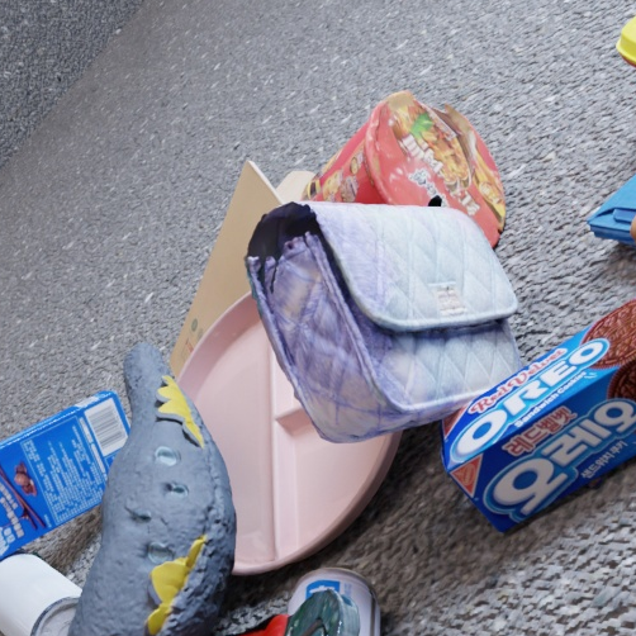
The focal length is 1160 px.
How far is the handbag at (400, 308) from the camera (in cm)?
69.2
